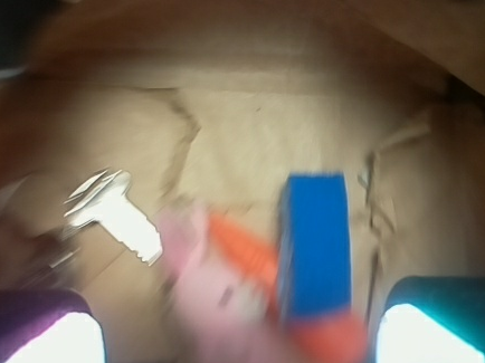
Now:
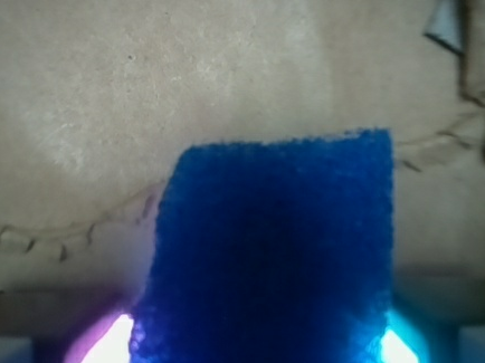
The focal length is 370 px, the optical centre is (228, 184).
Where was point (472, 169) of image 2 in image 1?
[364, 230]
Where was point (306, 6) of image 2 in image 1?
[316, 156]
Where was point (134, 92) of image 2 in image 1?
[250, 169]
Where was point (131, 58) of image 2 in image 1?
[252, 157]
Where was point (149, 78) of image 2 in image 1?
[256, 166]
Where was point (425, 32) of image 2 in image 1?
[356, 176]
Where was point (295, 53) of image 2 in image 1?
[308, 171]
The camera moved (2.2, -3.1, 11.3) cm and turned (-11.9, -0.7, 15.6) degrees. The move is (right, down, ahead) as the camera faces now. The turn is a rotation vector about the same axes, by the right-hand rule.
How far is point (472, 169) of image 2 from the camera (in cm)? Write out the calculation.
In image 1: (364, 230)
Lens distortion: too large to triangulate
Depth by eye: about 6.9 cm
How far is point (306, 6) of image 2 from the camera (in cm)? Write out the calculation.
In image 1: (316, 156)
Lens distortion: small
Corrected for the turn = (316, 156) rotated by (11.9, 0.7, -15.6) degrees = (303, 52)
Parallax in y = 52 - 6 = 46 px
Pixels from centre = 52 - 184 = -132 px
Depth = (focal length * move down - pixels from centre * move ahead) / parallax = (370 * (-3.1) - (-132) * 11.3) / 46 = (-1147 - (-1491.6)) / 46 = 344.6 / 46 = 7.5 cm
